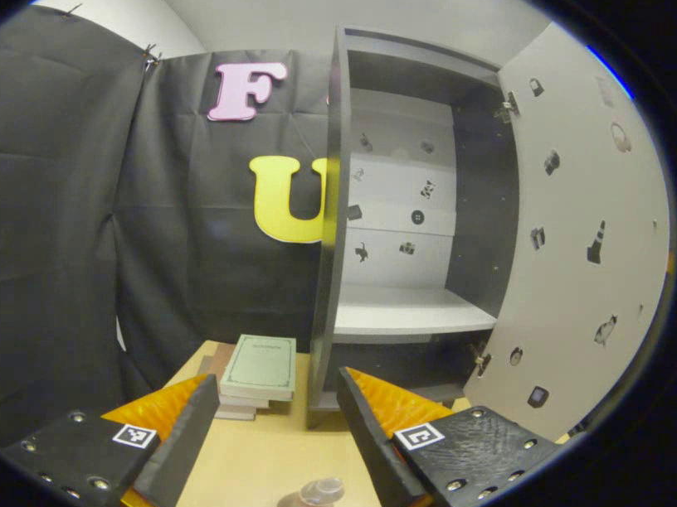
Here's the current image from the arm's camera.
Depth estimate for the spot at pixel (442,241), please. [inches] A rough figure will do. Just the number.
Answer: 29
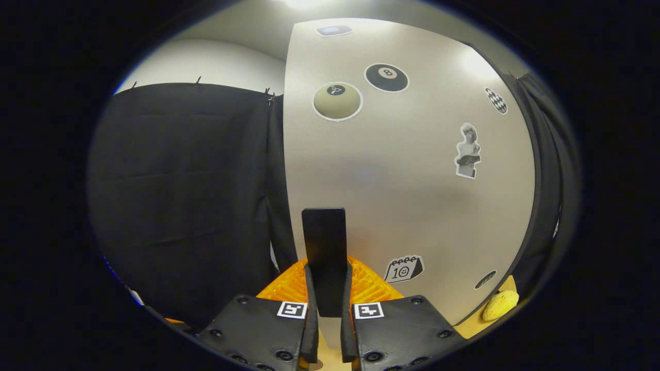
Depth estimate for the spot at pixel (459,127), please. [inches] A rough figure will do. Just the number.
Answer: 4
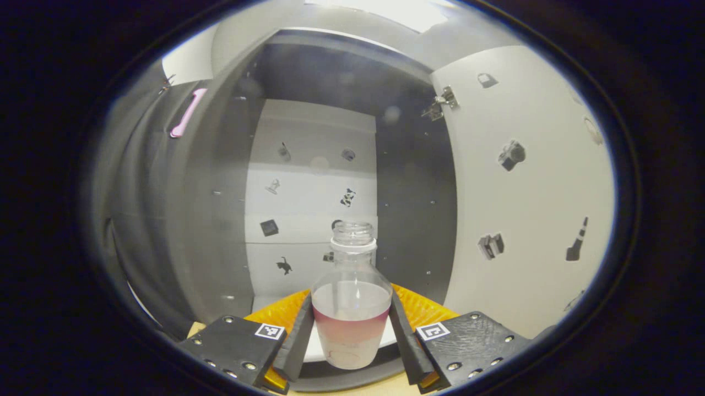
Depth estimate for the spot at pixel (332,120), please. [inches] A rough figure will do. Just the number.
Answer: 19
